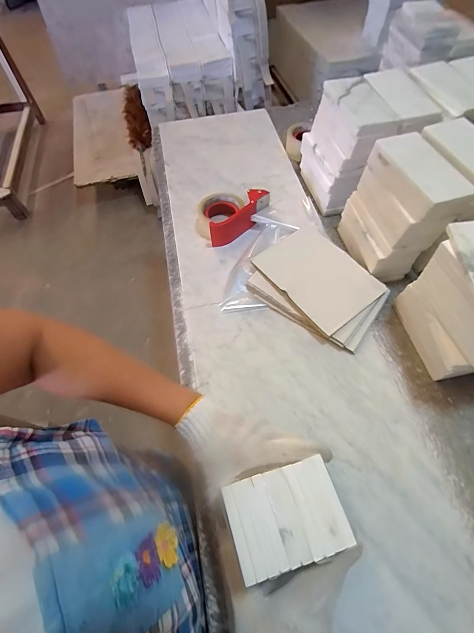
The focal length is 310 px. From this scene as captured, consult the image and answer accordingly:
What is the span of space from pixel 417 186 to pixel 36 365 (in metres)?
0.55

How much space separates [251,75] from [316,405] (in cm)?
178.9

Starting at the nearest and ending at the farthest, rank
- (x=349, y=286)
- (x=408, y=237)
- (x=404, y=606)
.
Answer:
(x=404, y=606), (x=408, y=237), (x=349, y=286)

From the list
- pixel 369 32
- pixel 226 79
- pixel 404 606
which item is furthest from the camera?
pixel 369 32

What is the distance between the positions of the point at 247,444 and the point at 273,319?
0.25m

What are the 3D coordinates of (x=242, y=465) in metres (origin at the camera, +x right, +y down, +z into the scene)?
(0.006, 0.158, 0.329)

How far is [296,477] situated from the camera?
28.9cm

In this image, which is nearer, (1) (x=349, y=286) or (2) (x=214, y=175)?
(1) (x=349, y=286)

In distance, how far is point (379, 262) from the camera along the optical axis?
53.5 centimetres

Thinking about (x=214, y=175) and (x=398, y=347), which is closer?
(x=398, y=347)

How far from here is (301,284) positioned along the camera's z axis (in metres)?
0.56

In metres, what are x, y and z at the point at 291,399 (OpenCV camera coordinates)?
(0.083, 0.127, 0.476)

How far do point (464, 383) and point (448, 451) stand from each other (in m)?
0.12

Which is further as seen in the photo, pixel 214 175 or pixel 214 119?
pixel 214 119

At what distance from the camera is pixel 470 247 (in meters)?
0.38

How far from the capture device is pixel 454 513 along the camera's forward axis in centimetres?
40.6

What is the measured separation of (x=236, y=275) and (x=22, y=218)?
6.139 feet

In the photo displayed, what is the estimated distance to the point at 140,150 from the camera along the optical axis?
1.84 m

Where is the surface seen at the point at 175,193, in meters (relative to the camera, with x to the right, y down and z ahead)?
(-0.151, -0.305, 0.766)

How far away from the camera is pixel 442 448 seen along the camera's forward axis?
44.9 centimetres

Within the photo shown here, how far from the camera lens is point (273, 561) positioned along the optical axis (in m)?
0.26

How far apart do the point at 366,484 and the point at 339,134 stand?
1.900 feet

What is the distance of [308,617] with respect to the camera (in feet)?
0.90
